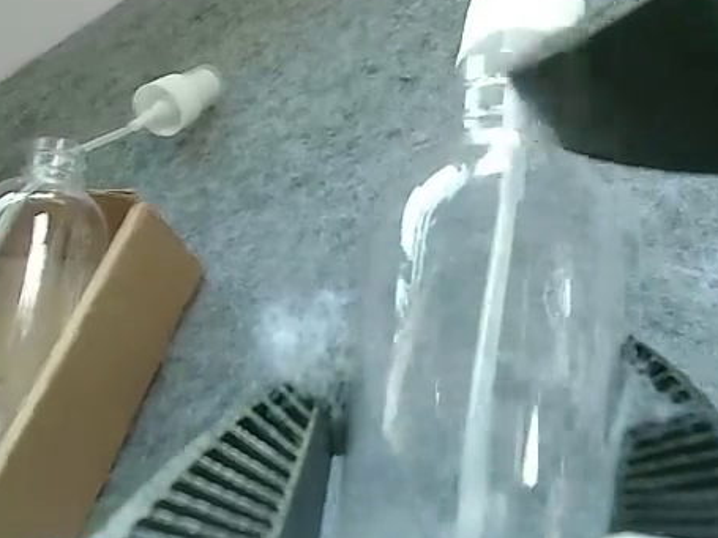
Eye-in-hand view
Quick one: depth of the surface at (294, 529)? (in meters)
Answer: 0.097 metres
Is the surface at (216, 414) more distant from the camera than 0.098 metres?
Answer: Yes
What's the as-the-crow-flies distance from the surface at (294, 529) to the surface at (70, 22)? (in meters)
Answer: 0.398 metres
